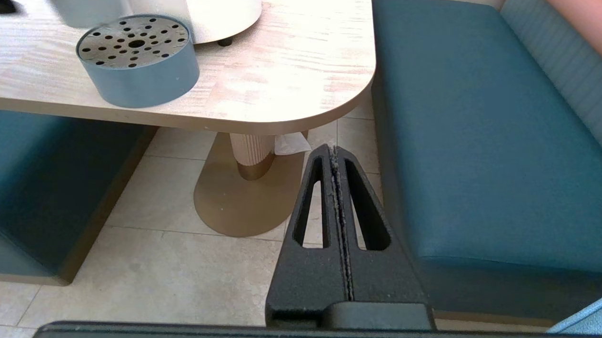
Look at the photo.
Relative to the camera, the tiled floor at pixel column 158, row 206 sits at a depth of 110 centimeters.
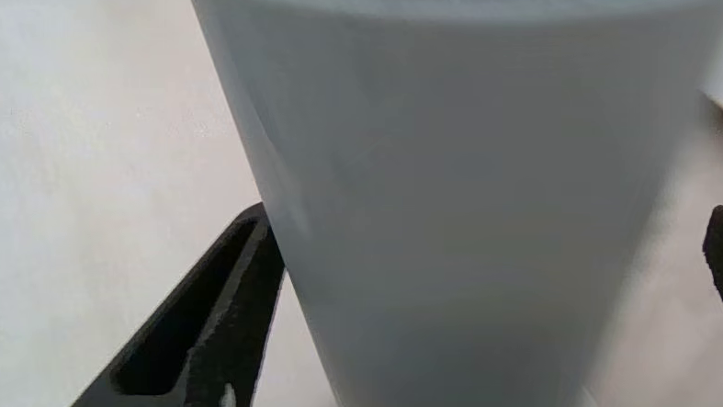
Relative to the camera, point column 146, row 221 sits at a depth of 23 centimeters.
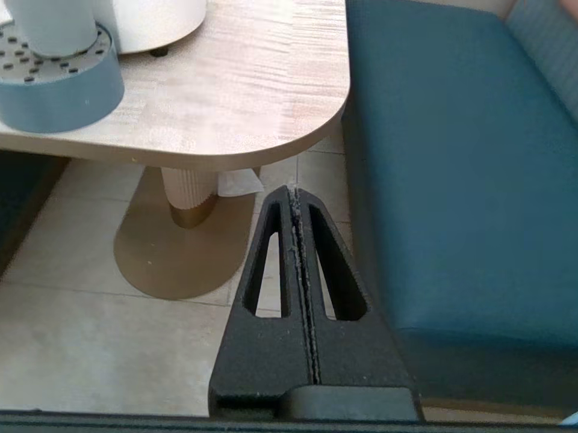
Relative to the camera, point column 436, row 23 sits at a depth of 119 centimeters.
